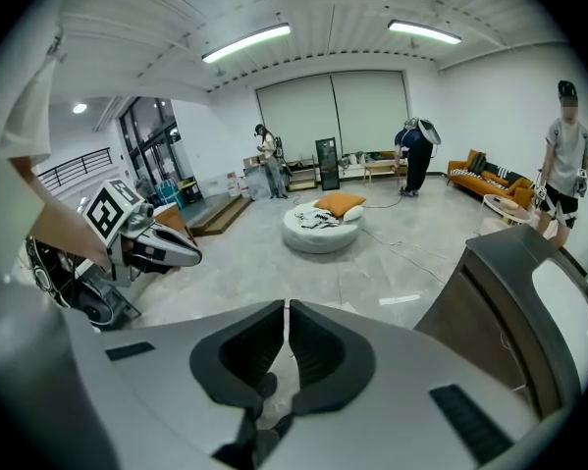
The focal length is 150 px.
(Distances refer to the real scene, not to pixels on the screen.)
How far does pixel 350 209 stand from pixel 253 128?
320.0 centimetres

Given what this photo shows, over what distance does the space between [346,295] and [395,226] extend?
45.15 inches

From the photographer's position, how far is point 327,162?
9.058 feet

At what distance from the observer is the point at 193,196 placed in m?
3.799

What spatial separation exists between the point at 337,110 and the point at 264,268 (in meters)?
3.685

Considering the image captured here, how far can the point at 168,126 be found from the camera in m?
3.229

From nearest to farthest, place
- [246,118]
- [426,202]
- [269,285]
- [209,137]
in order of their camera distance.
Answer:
[269,285]
[426,202]
[246,118]
[209,137]

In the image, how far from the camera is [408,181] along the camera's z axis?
6.729 feet

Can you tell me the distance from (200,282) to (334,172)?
9.625ft

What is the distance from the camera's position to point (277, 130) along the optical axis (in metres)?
3.152

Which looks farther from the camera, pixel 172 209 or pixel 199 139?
pixel 199 139

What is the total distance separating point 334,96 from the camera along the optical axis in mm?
2583

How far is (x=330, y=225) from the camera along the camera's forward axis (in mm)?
1392

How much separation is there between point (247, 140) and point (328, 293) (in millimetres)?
3773

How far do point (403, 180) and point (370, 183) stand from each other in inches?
34.10

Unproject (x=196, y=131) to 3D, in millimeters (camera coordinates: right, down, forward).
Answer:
(-2663, -2836, 3130)

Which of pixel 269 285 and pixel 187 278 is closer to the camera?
pixel 269 285

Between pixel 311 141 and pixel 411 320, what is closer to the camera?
pixel 411 320

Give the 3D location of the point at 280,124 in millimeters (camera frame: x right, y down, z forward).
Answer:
(-316, -2670, 3068)

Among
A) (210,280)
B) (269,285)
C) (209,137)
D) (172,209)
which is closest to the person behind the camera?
(269,285)

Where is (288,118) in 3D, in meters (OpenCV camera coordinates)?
(-0.123, -2.770, 2.976)

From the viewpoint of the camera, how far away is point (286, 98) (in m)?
2.728

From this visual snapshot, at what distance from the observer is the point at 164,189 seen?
10.304ft
